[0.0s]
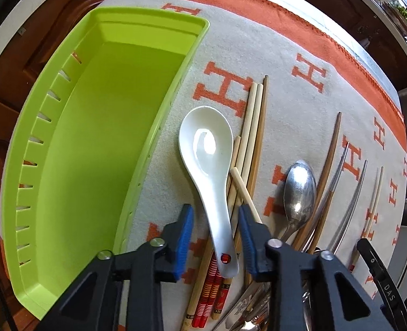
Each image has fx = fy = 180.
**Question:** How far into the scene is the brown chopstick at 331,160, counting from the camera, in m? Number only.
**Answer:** 0.151

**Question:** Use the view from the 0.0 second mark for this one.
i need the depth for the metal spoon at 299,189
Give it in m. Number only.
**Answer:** 0.138

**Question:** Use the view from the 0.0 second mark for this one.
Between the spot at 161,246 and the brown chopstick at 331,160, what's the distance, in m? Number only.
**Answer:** 0.177

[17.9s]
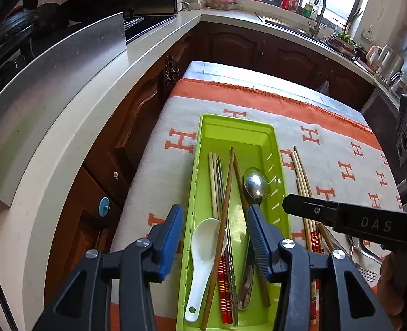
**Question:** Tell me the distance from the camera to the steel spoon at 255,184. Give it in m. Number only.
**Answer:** 0.238

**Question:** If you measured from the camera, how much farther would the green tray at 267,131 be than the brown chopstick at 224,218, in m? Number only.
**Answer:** 0.068

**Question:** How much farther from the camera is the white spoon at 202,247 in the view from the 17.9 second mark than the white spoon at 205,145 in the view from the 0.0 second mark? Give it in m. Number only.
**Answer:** 0.048

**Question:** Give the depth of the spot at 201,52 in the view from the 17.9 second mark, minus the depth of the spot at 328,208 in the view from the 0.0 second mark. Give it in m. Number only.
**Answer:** 0.637

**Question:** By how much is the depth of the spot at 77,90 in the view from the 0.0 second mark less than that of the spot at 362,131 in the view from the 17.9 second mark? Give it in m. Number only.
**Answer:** 0.264

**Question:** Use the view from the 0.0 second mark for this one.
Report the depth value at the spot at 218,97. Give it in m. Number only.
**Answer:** 0.144

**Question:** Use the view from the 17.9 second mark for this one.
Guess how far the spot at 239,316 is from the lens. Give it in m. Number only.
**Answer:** 0.152

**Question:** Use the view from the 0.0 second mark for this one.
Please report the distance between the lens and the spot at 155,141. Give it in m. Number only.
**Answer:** 0.120

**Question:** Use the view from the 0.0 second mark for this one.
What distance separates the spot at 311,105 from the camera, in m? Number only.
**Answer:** 0.157

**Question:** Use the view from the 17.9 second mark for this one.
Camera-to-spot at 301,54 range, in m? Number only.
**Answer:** 0.669

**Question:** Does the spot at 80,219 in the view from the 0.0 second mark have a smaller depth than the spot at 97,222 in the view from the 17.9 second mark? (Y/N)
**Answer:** Y

